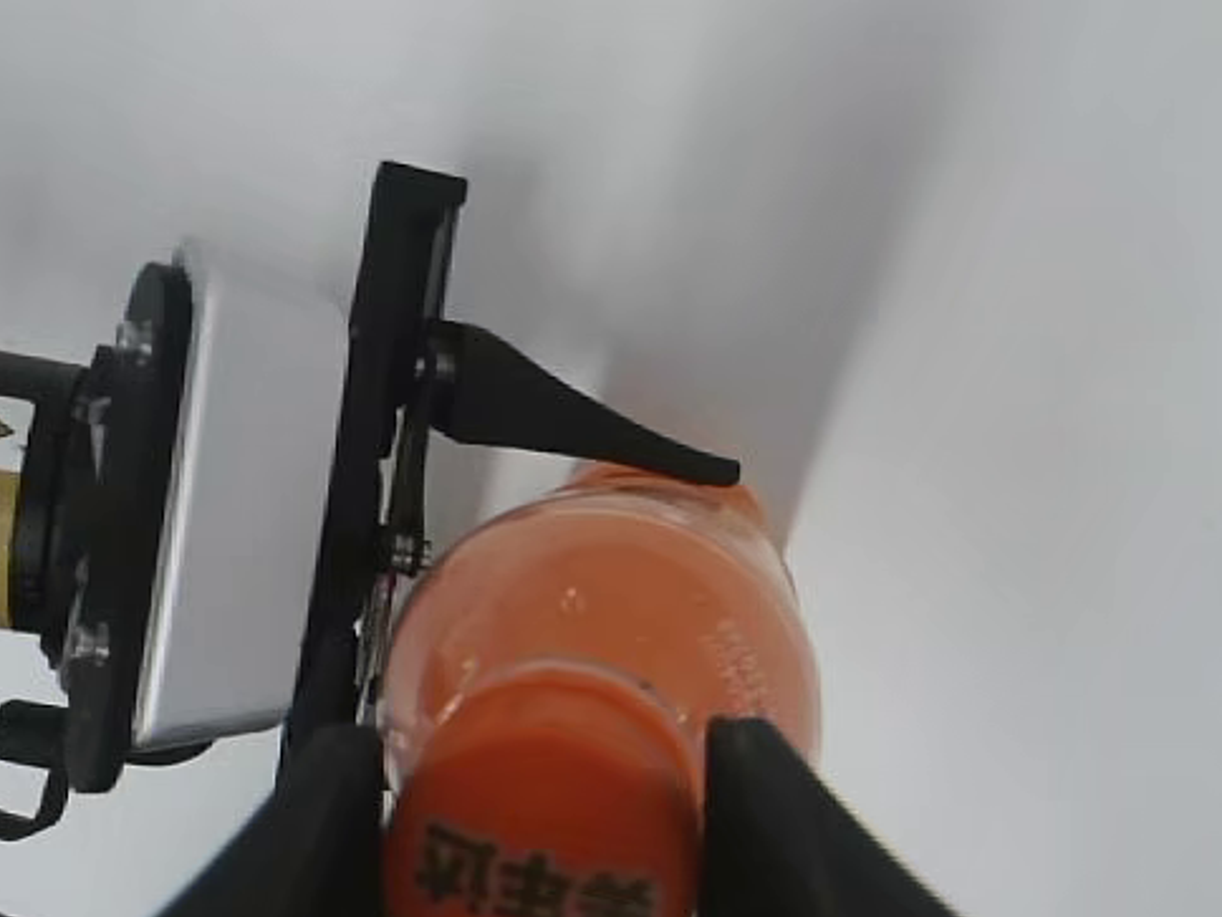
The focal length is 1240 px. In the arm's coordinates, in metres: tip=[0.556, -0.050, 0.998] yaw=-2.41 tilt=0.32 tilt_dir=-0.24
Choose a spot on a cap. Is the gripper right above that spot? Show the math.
Cap: pixel (541, 875)
Where the gripper would land: (549, 819)
Offset right in the picture ~ 0.001 m
Offset up in the picture ~ -0.001 m
Picture right, in the arm's axes = (cos(yaw), sin(yaw)) = (cos(-2.41), sin(-2.41)) = (-0.744, -0.668)
Picture up, in the arm's axes = (-sin(yaw), cos(yaw)) = (0.668, -0.744)
Move = offset right * picture right + offset up * picture up = 0.001 * (-0.744, -0.668) + (-0.001) * (0.668, -0.744) = (-0.001, 0.000) m
Target = tip + move = (0.556, -0.050) + (-0.001, 0.000) = (0.555, -0.050) m
Distance to move = sqrt((-0.001)**2 + 0.000**2) = 0.001 m
Lined up (within 0.02 m)? 0.001 < 0.02, so yes
